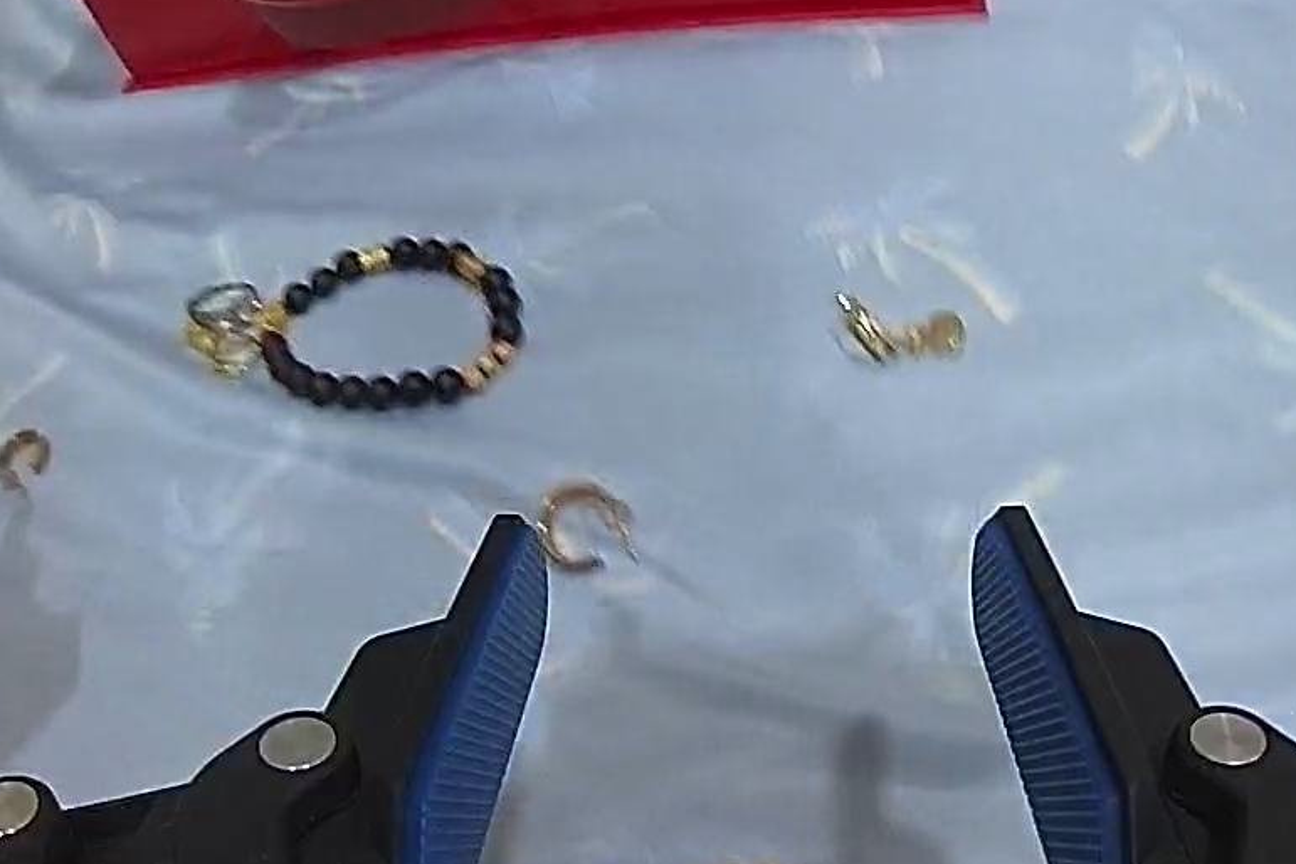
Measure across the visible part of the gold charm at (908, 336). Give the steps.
Real size ≈ 2.6 cm
Opposite edges: (846, 326), (964, 345)
Size in the image = √((964 − 846)² + (345 − 326)²) = 120 px
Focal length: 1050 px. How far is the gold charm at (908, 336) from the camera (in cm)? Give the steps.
Depth = focal length × real size ÷ size in the image = 1050 × 2.6 ÷ 120 = 22.8 cm
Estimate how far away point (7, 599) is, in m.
0.20
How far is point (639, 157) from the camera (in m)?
0.28
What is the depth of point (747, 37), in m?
0.31
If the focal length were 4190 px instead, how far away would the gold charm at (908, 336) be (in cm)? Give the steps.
Depth = focal length × real size ÷ size in the image = 4190 × 2.6 ÷ 120 = 90.8 cm
